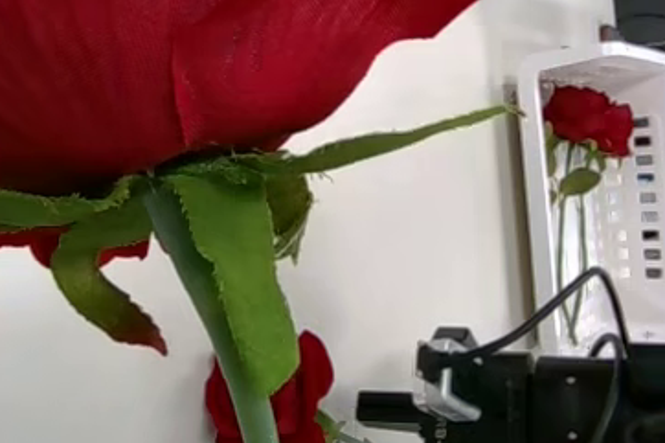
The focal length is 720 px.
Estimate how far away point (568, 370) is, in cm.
46.4
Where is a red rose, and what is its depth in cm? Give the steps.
Position in the image: (570, 113)
Edge pixels: (583, 142), (601, 91)
Apparent span = √((601 − 583)² + (142 − 91)²) = 54 px
Physical span ≈ 6.4 cm
Distance from the camera = focal length × physical span / apparent span = 720 × 6.4 / 54 = 85.3 cm
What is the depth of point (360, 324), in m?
0.594
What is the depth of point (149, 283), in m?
0.444
